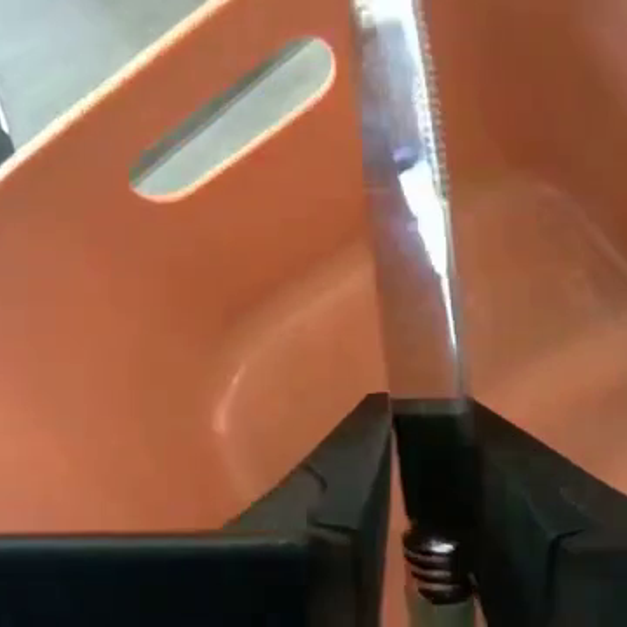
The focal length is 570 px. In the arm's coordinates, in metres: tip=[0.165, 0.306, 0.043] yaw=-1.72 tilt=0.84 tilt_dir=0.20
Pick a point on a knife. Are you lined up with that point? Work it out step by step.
Knife: pixel (413, 262)
Going straight down, the gripper lands at: (419, 417)
Offset right in the image ≈ 0.009 m
Offset up in the image ≈ 0.014 m
Image right, in the arm's axes = (cos(yaw), sin(yaw)) = (cos(-1.72), sin(-1.72)) = (-0.149, -0.989)
Image up, in the arm's axes = (-sin(yaw), cos(yaw)) = (0.989, -0.149)
Move = offset right * image right + offset up * image up = 0.009 * (-0.149, -0.989) + 0.014 * (0.989, -0.149) = (0.013, -0.011) m
New position = tip + move = (0.165, 0.306) + (0.013, -0.011) = (0.178, 0.295) m
Distance to move = sqrt(0.013^2 + (-0.011)^2) = 0.017 m
Lined up (within 0.02 m)? 0.017 < 0.02, so yes
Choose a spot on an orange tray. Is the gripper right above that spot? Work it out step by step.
Orange tray: pixel (67, 364)
Going straight down, the gripper lands at: (419, 417)
Offset right in the image ≈ -0.076 m
Offset up in the image ≈ 0.015 m
Image right, in the arm's axes = (cos(yaw), sin(yaw)) = (cos(-1.72), sin(-1.72)) = (-0.149, -0.989)
Image up, in the arm's axes = (-sin(yaw), cos(yaw)) = (0.989, -0.149)
Move = offset right * image right + offset up * image up = -0.076 * (-0.149, -0.989) + 0.015 * (0.989, -0.149) = (0.026, 0.073) m
New position = tip + move = (0.165, 0.306) + (0.026, 0.073) = (0.191, 0.379) m
Distance to move = sqrt(0.026^2 + 0.073^2) = 0.077 m
Lined up (within 0.02 m)? 0.077 >= 0.02, so no
